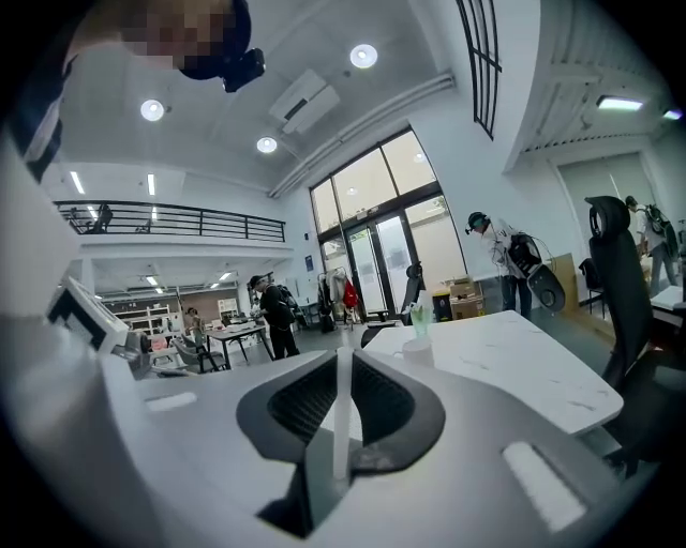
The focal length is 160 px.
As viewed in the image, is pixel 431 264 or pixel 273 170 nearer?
pixel 431 264

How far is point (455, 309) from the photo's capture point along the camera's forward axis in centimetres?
205.1

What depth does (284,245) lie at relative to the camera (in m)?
4.710

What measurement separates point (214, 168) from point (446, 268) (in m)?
6.046

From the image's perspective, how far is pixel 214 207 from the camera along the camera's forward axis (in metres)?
3.360

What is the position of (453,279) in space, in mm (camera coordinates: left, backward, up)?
(-1906, -2524, -140)

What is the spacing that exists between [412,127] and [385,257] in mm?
2921

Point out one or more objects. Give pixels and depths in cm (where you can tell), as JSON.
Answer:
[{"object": "cup", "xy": [415, 349], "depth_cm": 39.7}, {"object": "thin white straw", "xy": [340, 412]}]

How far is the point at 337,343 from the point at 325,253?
8.184 ft

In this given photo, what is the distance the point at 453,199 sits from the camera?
2.394 metres

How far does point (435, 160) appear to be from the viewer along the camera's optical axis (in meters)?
2.445

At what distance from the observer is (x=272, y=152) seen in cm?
372.3

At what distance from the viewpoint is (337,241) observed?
13.959 ft

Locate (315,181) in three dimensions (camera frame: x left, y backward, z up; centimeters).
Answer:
(88.0, -445.5, 272.6)

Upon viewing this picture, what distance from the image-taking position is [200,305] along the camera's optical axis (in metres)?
4.605

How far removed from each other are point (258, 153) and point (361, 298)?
486.9cm

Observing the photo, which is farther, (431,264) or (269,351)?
(431,264)

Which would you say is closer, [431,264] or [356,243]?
[431,264]
